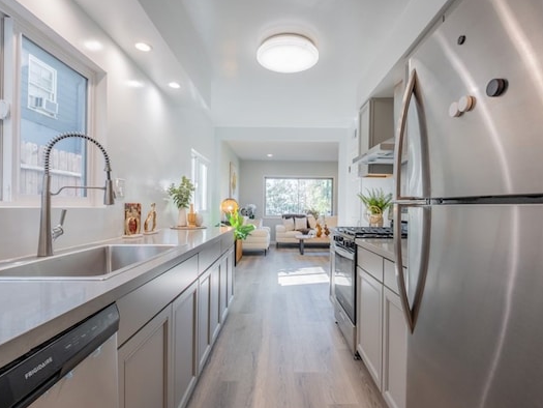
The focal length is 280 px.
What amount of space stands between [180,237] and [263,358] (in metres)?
1.09

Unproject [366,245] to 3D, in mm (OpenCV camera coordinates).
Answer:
(609, 267, 1762)

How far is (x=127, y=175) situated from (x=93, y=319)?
1.63m

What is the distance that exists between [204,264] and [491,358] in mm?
1549

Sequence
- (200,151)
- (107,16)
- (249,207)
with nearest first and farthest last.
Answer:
(107,16), (200,151), (249,207)

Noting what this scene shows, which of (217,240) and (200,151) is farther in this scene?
(200,151)

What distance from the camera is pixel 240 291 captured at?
374 centimetres

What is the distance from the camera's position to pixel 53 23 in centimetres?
146

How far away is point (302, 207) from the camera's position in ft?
29.1

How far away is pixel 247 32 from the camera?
2392 millimetres

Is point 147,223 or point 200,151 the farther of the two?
point 200,151

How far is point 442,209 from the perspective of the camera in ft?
2.61

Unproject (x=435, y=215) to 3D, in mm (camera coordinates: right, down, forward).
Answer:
(493, 36, 819)

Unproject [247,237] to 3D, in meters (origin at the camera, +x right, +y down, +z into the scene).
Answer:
(-0.53, 0.78, 6.52)

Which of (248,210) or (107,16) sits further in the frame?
(248,210)

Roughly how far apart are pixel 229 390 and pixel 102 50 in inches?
88.4

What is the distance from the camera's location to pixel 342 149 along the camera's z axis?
5.31m

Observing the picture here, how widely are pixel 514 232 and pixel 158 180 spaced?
264 centimetres

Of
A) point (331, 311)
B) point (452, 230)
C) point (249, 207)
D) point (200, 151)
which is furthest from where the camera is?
point (249, 207)

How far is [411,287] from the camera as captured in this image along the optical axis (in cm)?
95

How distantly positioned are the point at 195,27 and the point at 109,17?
2.69 feet

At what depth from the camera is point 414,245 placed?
94 centimetres

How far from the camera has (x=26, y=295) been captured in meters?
0.72
